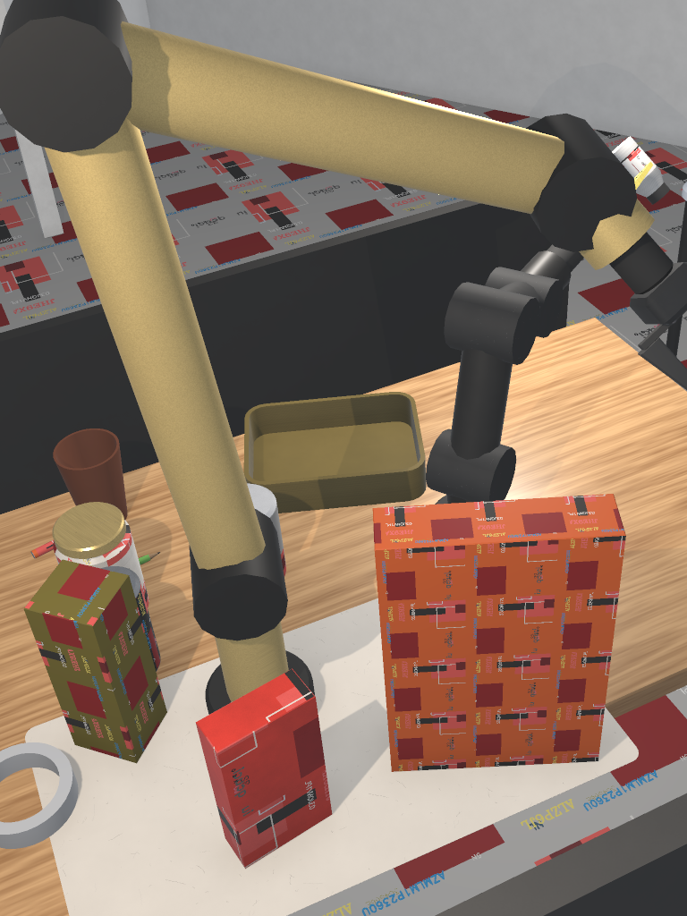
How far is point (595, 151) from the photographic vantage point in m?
0.87

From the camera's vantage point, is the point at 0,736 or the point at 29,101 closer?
the point at 29,101

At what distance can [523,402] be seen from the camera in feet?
4.89

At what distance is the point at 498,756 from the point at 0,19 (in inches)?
104.71

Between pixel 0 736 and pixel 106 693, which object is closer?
pixel 106 693

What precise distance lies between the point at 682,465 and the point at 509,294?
38.2 cm

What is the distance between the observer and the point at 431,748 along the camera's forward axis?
1.03m

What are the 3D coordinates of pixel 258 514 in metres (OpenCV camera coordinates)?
(-0.078, 0.052, 1.013)

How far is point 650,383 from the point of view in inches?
59.15

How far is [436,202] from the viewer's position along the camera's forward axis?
3386mm

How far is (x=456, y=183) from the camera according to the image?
844 mm

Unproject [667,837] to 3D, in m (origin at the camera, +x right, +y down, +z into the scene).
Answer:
(0.140, 0.163, 0.476)

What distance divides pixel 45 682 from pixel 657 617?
65.7 cm

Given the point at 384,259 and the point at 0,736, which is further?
the point at 384,259

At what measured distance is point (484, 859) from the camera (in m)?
1.70

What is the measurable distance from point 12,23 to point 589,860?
55.8 cm

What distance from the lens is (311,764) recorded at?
3.164ft
